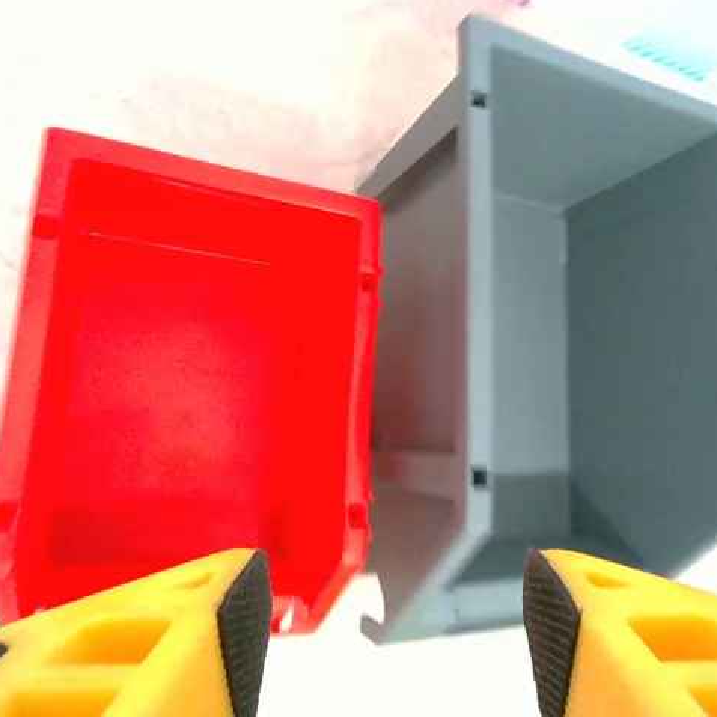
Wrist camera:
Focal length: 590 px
Query: To bring the grey bin @ <598, 327> to the red bin @ <178, 386>, is the motion to the right or to the left in the image?
Result: left
Query: Quick check: if the gripper pushes 300 mm straight ahead, do the fingertips go beyond the grey bin @ <598, 327>? (Y/N)
Result: Y
